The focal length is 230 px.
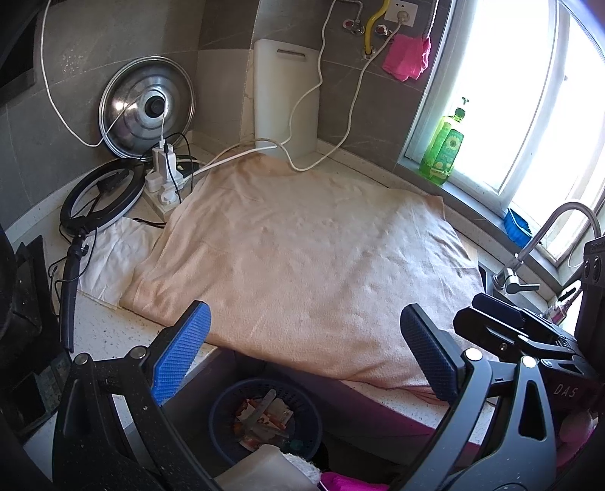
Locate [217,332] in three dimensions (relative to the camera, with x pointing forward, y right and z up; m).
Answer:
(0.266, -0.109, -0.118)

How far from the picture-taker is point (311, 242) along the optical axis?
426 mm

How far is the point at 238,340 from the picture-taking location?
0.874ft

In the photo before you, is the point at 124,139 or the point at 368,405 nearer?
the point at 368,405

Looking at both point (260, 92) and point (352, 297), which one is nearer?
point (352, 297)

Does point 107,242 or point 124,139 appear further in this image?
point 124,139

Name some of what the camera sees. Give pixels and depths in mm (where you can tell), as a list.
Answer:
- white cloth [113,257]: 312 mm
- peach towel [310,257]: 398 mm
- dark blue mesh bin [226,400]
- ring light [98,196]
- white cutting board [283,101]: 537 mm
- pot lid [147,106]: 418 mm

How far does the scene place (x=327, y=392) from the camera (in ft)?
1.287

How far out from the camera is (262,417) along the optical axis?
0.503 meters

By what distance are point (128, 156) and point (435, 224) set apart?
820 mm

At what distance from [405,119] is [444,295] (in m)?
0.484

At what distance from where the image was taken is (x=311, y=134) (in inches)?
27.55

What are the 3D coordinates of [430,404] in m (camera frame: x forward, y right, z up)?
(0.242, 0.186, -0.243)

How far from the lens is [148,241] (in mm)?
353

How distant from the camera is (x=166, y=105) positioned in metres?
0.470

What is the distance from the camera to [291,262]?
381 mm

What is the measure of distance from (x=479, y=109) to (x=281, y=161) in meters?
0.645

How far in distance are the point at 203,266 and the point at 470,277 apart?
0.529m
